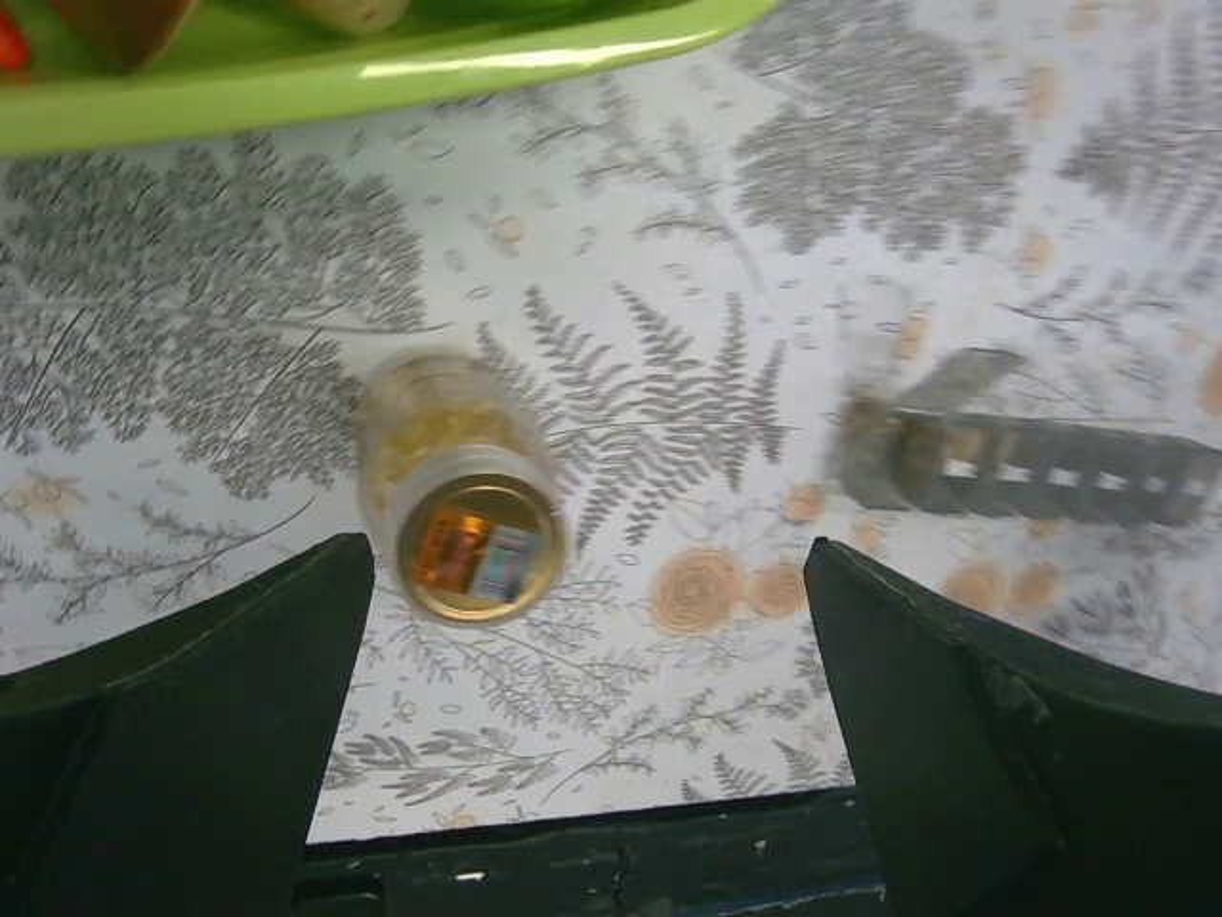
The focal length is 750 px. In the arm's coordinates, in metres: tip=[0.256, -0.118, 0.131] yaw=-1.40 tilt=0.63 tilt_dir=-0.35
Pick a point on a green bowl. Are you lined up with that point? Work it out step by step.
Green bowl: pixel (83, 109)
Spot straight below the gripper: (559, 517)
Offset right in the image: about -0.080 m
Offset up in the image: about 0.082 m
Image right, in the arm's axes = (cos(yaw), sin(yaw)) = (cos(-1.40), sin(-1.40)) = (0.170, -0.985)
Image up, in the arm's axes = (-sin(yaw), cos(yaw)) = (0.985, 0.170)
Move = offset right * image right + offset up * image up = -0.080 * (0.170, -0.985) + 0.082 * (0.985, 0.170) = (0.067, 0.093) m
New position = tip + move = (0.256, -0.118) + (0.067, 0.093) = (0.323, -0.025) m
Length of the move = sqrt(0.067^2 + 0.093^2) = 0.115 m
Lined up (within 0.02 m)? 0.115 >= 0.02, so no
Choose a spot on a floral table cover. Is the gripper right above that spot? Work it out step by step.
Floral table cover: pixel (825, 201)
Spot straight below the gripper: (559, 517)
Offset right in the image: about 0.124 m
Offset up in the image: about 0.067 m
Image right, in the arm's axes = (cos(yaw), sin(yaw)) = (cos(-1.40), sin(-1.40)) = (0.170, -0.985)
Image up, in the arm's axes = (-sin(yaw), cos(yaw)) = (0.985, 0.170)
Move = offset right * image right + offset up * image up = 0.124 * (0.170, -0.985) + 0.067 * (0.985, 0.170) = (0.087, -0.111) m
New position = tip + move = (0.256, -0.118) + (0.087, -0.111) = (0.343, -0.229) m
Length of the move = sqrt(0.087^2 + (-0.111)^2) = 0.141 m
Lined up (within 0.02 m)? 0.141 >= 0.02, so no
